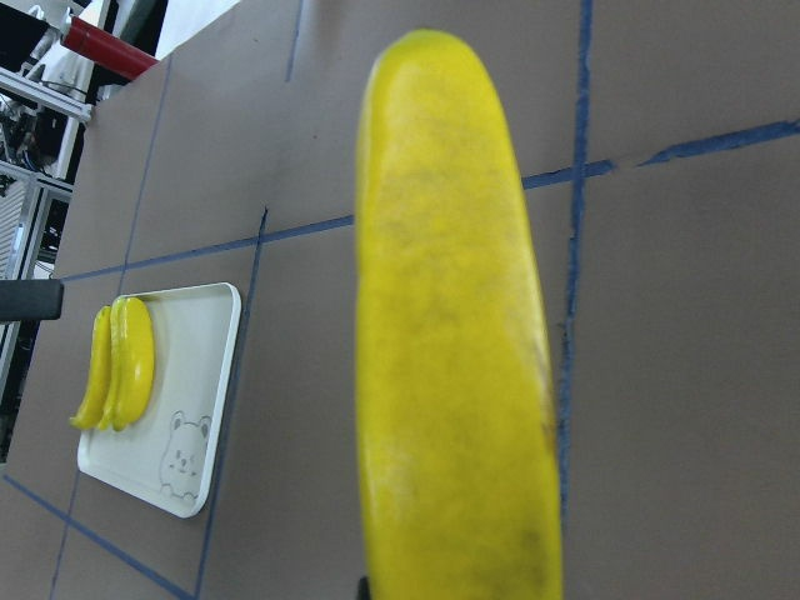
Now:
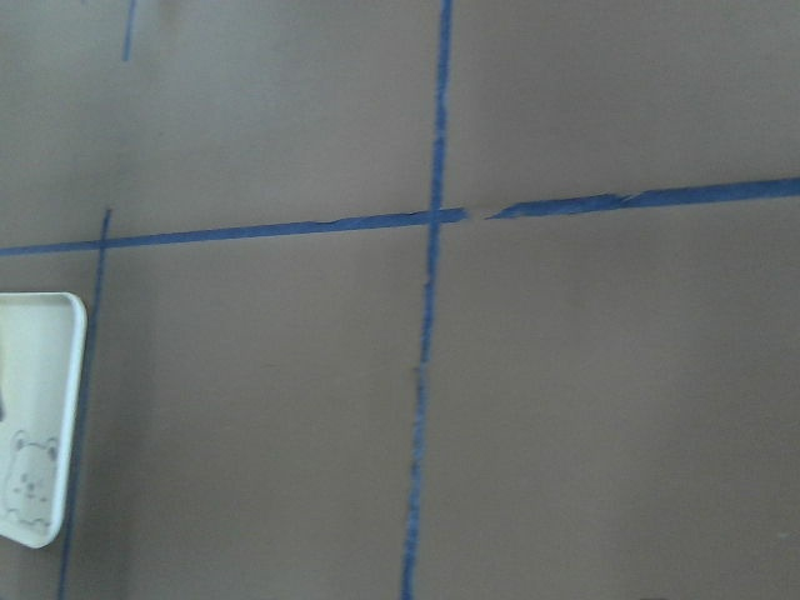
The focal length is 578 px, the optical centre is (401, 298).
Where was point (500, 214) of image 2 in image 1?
[650, 158]
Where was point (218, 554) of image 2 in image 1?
[350, 521]
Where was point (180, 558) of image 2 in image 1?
[314, 525]
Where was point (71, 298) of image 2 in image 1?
[229, 287]
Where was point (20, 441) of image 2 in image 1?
[178, 421]
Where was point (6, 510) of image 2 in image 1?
[161, 485]
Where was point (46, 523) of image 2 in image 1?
[194, 495]
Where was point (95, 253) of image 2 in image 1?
[253, 247]
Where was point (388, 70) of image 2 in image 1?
[530, 44]
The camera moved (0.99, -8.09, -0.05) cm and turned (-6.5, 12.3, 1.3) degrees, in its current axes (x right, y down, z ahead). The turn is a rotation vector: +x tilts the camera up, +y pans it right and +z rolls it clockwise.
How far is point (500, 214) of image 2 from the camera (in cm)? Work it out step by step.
Same point in image 1: (650, 158)
Lens distortion: small
Without the rotation = (650, 158) rotated by (6.5, -12.3, -1.3) degrees = (515, 94)
Shift in y = 94 - 214 = -120 px
Pixels from centre = 94 - 298 = -204 px
Depth = (focal length * move down - pixels from centre * move ahead) / shift = (578 * (-8.09) - (-204) * (-0.05)) / (-120) = (-4676.02 - 10.2) / (-120) = -4686.22 / (-120) = 39.1 cm
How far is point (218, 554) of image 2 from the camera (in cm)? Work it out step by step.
Same point in image 1: (350, 521)
Lens distortion: small
Without the rotation = (350, 521) rotated by (6.5, -12.3, -1.3) degrees = (229, 458)
Shift in y = 458 - 554 = -96 px
Pixels from centre = 458 - 298 = 160 px
Depth = (focal length * move down - pixels from centre * move ahead) / shift = (578 * (-8.09) - 160 * (-0.05)) / (-96) = (-4676.02 - (-8)) / (-96) = -4668.02 / (-96) = 48.6 cm
